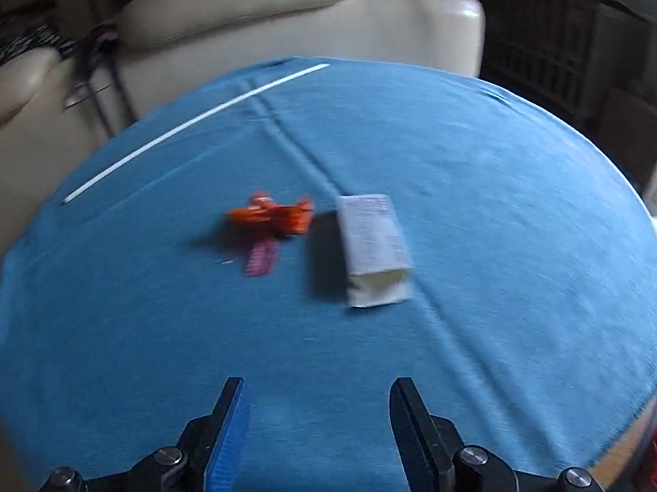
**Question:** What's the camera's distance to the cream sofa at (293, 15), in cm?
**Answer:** about 60.8 centimetres

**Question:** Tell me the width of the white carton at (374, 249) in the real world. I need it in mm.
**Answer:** about 51 millimetres

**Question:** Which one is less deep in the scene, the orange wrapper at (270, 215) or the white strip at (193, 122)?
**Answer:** the orange wrapper

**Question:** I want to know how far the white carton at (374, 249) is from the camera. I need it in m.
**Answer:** about 0.287 metres

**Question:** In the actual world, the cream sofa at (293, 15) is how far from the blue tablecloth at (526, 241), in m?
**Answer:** about 0.663 metres

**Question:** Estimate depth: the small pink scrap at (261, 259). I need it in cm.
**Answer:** about 31.7 centimetres

